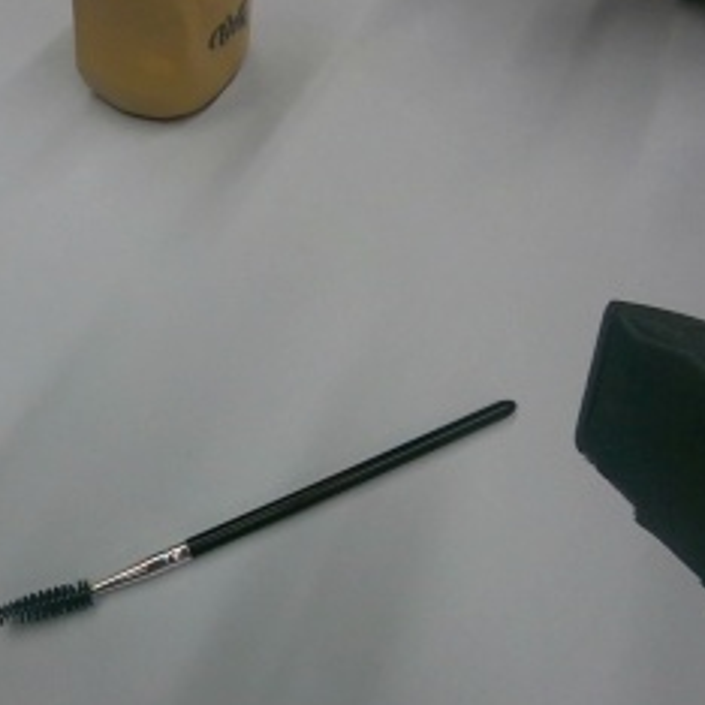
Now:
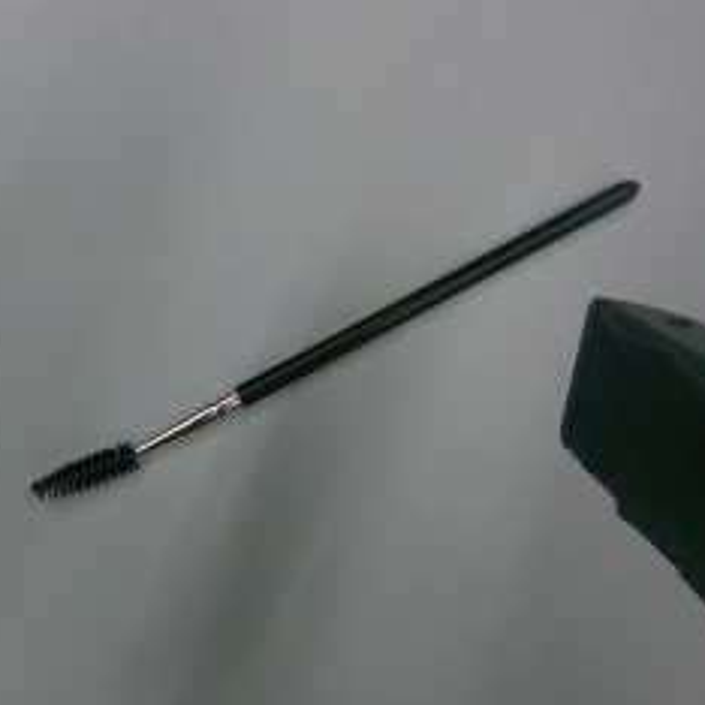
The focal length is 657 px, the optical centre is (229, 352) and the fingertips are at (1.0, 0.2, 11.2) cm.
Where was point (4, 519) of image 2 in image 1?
out of view
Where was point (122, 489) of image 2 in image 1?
[77, 623]
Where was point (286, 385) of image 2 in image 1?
[234, 539]
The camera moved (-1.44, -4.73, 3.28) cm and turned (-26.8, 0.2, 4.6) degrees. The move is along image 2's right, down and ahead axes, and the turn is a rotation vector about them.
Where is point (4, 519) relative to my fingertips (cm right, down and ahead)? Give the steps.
In image 1: out of view, so can't triangulate
Depth ≈ 17.0 cm
Right of the camera = (x - centre x) × depth / focal length = (4 - 229) × 17.0 / 657 = -5.8 cm
Down from the camera = (y - centre y) × depth / focal length = (519 - 352) × 17.0 / 657 = 4.3 cm
Offset = (right, down, depth) - fingertips = (-5.8, 4.3, 17.0) - (1.0, 0.2, 11.2) = (-6.8, 4.1, 5.8) cm
Between the fingers? no
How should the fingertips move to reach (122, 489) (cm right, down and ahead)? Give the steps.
In image 1: (77, 623)
Lens distortion: small
Corrected for the turn = (77, 623) rotated by (26.8, -0.2, -4.6) degrees = (95, 312)
Shift in y = 312 - 489 = -177 px
Pixels from centre = 312 - 352 = -40 px
Depth = (focal length × move down - pixels from centre × move ahead) / shift = (657 × (-4.73) - (-40) × 3.28) / (-177) = (-3107.61 - (-131.2)) / (-177) = -2976.41 / (-177) = 16.8 cm
Right of the camera = (x - centre x) × depth / focal length = (122 - 229) × 16.8 / 657 = -2.7 cm
Down from the camera = (y - centre y) × depth / focal length = (489 - 352) × 16.8 / 657 = 3.5 cm
Offset = (right, down, depth) - fingertips = (-2.7, 3.5, 16.8) - (1.0, 0.2, 11.2) = (-3.7, 3.3, 5.6) cm
Between the fingers? no
